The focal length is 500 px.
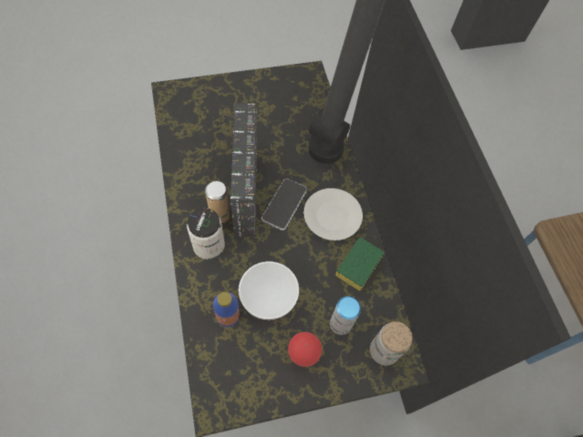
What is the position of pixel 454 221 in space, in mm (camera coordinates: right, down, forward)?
(407, 8, 1260)

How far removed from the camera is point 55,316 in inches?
79.76

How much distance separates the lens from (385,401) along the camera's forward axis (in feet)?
6.360

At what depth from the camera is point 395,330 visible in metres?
1.078

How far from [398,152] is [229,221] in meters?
0.577

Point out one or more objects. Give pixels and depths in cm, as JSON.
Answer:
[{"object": "can", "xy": [218, 199], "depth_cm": 121.1}, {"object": "box", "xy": [244, 170], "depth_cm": 117.5}, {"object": "jar", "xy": [206, 233], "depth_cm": 115.7}, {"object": "bowl", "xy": [269, 290], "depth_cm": 124.1}]

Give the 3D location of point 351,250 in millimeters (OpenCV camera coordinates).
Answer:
(151, 82, 1271)

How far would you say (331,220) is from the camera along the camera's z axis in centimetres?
134.1

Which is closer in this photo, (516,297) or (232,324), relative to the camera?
(516,297)

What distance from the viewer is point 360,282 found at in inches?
48.53

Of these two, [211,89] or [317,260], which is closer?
[317,260]

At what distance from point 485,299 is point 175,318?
129.2 cm

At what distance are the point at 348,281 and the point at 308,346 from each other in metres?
0.214

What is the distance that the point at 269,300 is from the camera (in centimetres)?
122.9

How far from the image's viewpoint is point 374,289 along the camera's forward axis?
4.139 ft

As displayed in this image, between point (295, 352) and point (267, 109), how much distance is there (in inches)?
29.22

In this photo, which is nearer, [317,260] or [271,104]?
[317,260]

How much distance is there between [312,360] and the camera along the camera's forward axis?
111.9cm
